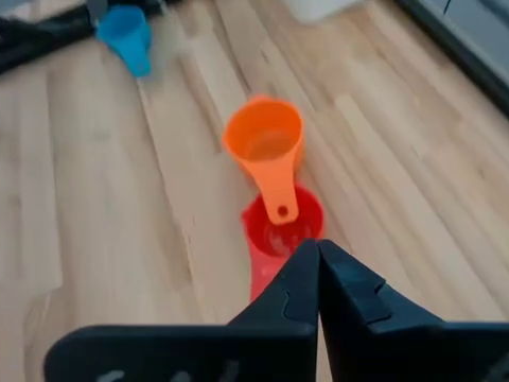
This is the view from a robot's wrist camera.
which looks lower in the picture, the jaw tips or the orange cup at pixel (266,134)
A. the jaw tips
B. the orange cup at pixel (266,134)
A.
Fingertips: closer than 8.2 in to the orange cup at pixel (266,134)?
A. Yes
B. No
B.
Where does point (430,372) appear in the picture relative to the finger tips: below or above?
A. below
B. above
A.
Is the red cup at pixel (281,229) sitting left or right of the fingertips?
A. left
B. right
A.
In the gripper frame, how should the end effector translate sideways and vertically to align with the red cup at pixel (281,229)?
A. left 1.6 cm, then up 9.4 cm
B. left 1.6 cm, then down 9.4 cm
B.
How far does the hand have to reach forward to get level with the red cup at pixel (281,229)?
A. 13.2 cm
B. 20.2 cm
B.
